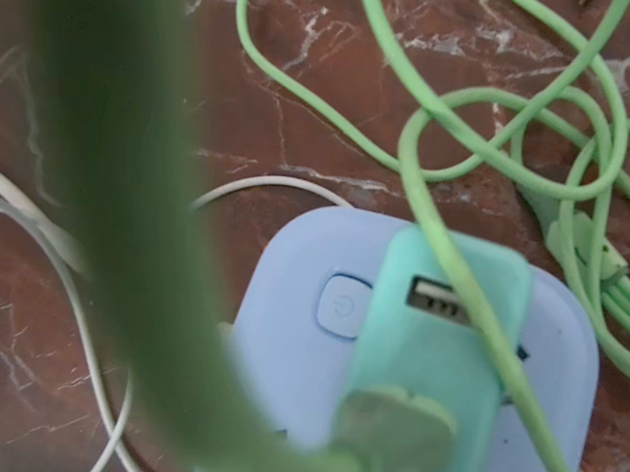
**Checking: how far is the point at (488, 422) from my camera right now? Reply in plain English.**
The point at (488, 422) sits about 2.6 inches away.

**camera to the point at (137, 408) distance pls
Reply in plain English.**
7.4 inches.

**What's the depth of the blue socket at (300, 395) in this frame? Reply in plain English.**
Around 5.0 inches.

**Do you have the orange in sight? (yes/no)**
no

**depth from camera for the teal plug
Reply in plain English.**
The depth is 2.8 inches.

